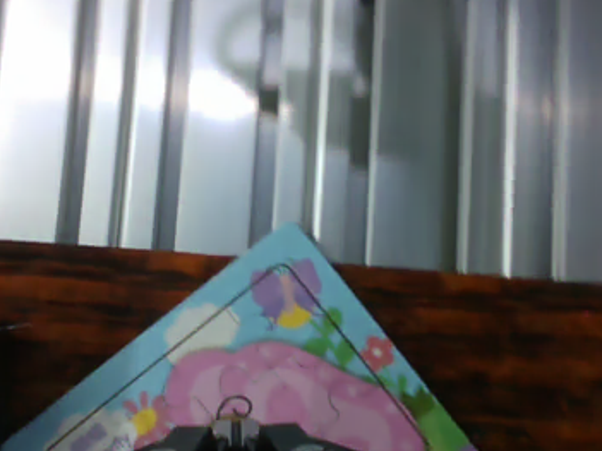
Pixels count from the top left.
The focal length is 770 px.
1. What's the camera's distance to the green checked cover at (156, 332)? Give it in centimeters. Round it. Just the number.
not visible
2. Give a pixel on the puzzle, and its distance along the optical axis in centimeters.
(271, 347), 31 centimeters
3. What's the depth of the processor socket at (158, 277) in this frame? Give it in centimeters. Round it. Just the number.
not in view
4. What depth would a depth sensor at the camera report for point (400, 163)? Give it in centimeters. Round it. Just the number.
33
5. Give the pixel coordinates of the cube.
not in this picture
